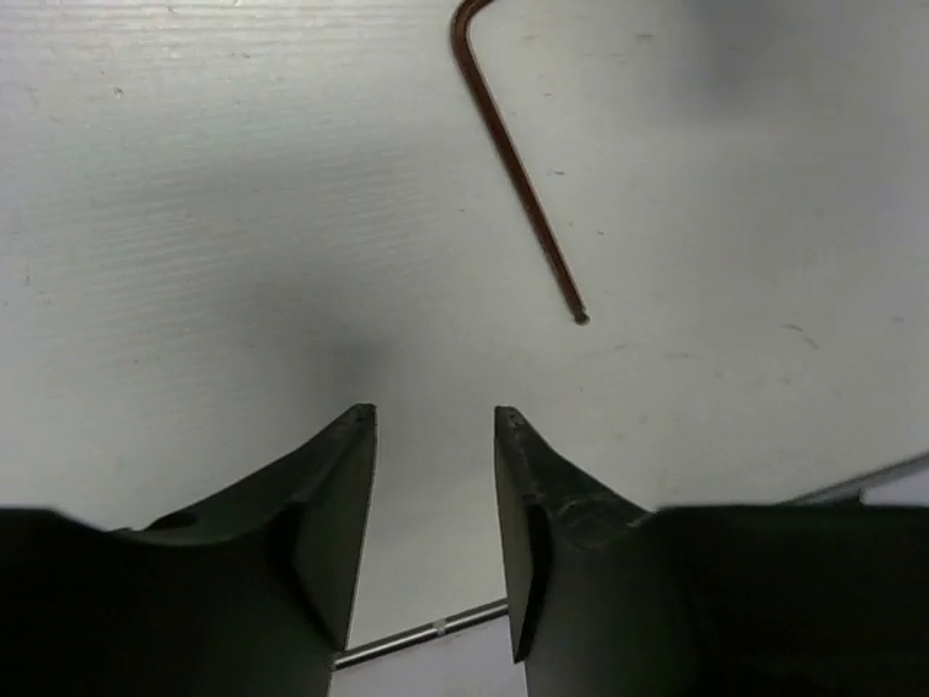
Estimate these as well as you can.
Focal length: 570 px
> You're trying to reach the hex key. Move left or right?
right
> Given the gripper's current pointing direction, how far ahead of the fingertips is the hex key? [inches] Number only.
5.1
